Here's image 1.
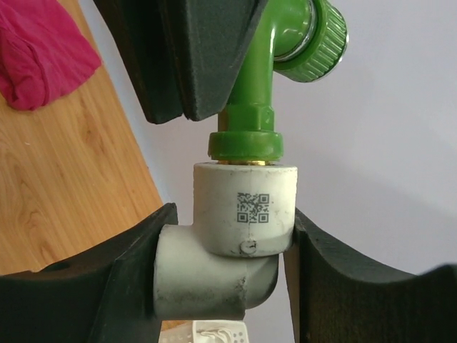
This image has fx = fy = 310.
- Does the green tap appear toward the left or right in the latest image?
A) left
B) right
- B
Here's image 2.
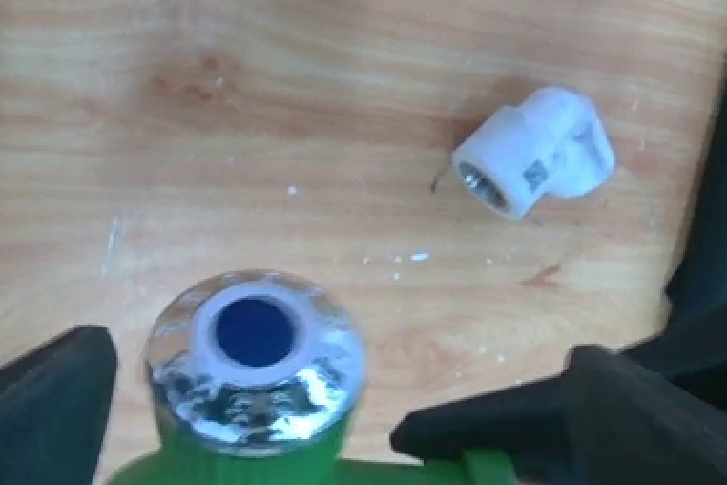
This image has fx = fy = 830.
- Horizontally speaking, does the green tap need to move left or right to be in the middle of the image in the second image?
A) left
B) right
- B
